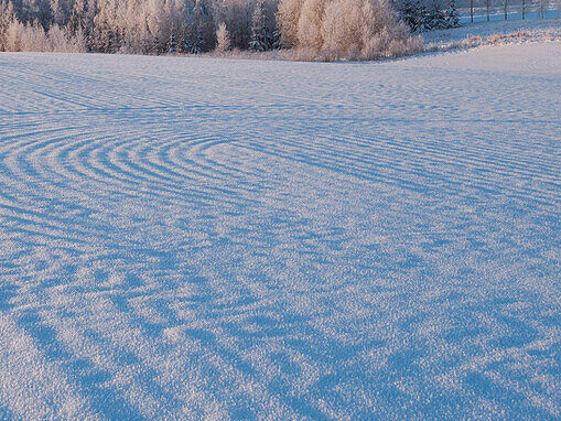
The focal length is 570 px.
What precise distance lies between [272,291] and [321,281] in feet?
0.85

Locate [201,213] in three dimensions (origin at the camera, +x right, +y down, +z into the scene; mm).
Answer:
(-532, 9, 3747)

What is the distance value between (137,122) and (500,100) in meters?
6.38

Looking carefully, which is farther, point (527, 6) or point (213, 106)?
point (527, 6)

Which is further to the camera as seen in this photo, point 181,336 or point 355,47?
point 355,47

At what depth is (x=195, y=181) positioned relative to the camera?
454 cm

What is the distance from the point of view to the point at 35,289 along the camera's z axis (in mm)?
2558

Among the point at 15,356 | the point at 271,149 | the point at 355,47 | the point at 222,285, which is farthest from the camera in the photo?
the point at 355,47

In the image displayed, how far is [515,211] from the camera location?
12.8 ft

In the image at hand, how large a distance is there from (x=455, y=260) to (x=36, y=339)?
6.70ft

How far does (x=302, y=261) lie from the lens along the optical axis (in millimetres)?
2983

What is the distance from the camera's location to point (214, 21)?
53.3m

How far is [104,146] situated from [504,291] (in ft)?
14.1

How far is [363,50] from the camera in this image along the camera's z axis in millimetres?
37721

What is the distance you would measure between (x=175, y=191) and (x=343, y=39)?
36.5m

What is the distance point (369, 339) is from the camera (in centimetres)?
224

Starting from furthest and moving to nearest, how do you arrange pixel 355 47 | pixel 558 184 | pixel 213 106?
pixel 355 47 → pixel 213 106 → pixel 558 184

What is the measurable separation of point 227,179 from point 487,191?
2.00 m

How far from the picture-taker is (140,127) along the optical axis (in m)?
6.94

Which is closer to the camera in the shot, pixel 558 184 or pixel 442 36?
pixel 558 184

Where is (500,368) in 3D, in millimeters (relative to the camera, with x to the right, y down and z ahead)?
(761, 542, 2097)

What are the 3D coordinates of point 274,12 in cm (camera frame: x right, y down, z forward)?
(-58, -1825, 5100)

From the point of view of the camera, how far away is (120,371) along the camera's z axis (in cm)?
199
